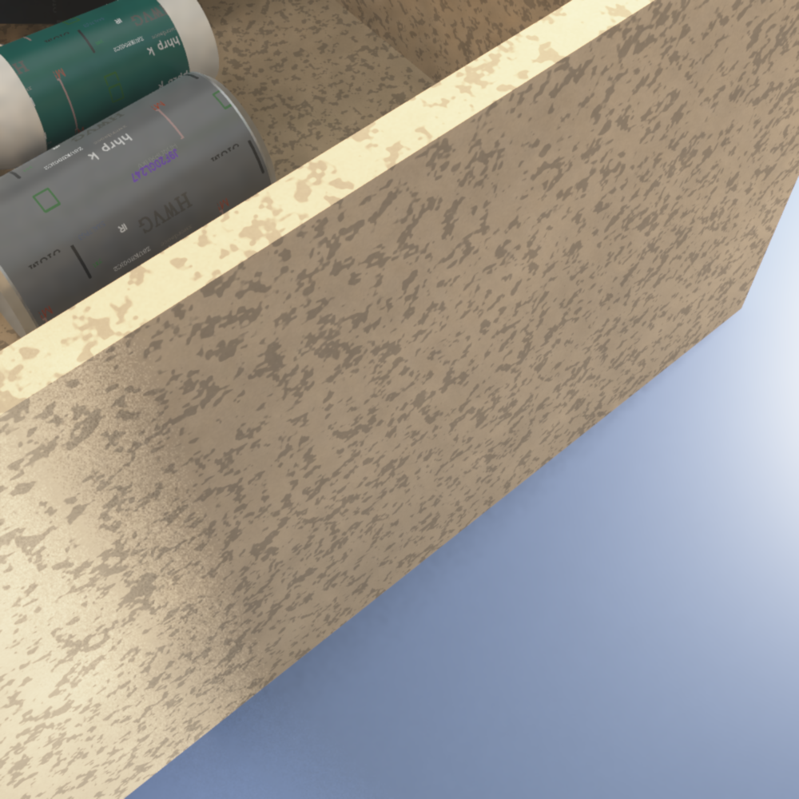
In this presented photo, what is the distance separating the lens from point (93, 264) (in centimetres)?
42.6

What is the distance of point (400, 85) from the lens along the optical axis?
1.767ft

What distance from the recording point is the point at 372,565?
37.8cm

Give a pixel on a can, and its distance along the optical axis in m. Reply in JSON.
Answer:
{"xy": [123, 195], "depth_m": 0.426}

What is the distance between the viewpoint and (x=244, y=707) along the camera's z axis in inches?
15.17

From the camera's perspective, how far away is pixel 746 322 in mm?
466

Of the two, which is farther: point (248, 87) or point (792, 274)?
point (248, 87)

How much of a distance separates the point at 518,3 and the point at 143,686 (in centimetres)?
30.7

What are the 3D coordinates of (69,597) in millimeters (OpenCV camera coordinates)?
(-76, 46, 253)

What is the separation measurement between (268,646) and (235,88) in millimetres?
296

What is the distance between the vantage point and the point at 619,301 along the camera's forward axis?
1.192 feet

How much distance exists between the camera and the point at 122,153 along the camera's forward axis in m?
0.429

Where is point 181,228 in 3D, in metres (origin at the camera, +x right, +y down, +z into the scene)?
(-0.088, -0.069, 0.443)

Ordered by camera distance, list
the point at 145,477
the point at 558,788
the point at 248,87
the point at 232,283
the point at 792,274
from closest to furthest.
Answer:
the point at 232,283 → the point at 145,477 → the point at 558,788 → the point at 792,274 → the point at 248,87

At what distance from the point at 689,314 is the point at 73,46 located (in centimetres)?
27.0

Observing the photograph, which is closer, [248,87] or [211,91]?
[211,91]

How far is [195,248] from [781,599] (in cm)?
28.2

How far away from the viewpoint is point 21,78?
1.426ft
